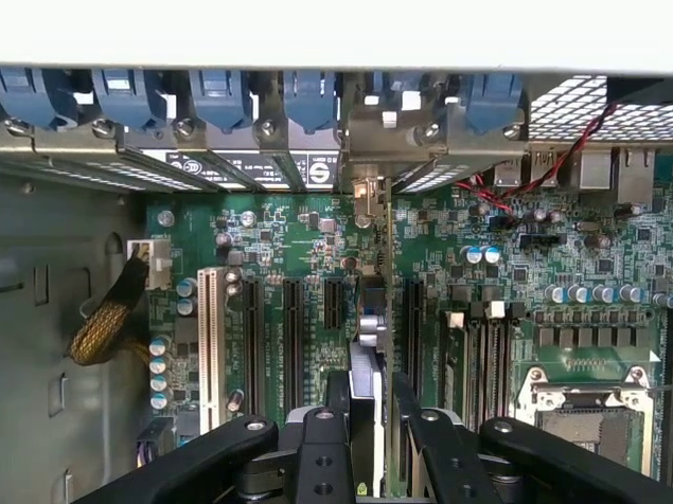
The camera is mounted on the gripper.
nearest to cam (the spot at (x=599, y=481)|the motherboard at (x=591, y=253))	the spot at (x=599, y=481)
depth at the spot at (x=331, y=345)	8.5 inches
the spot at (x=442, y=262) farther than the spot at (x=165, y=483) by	5.4 inches
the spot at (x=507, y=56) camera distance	2.4 inches
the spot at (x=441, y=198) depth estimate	8.4 inches
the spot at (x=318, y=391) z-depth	8.5 inches
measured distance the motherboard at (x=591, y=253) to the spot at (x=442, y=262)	3.1 inches
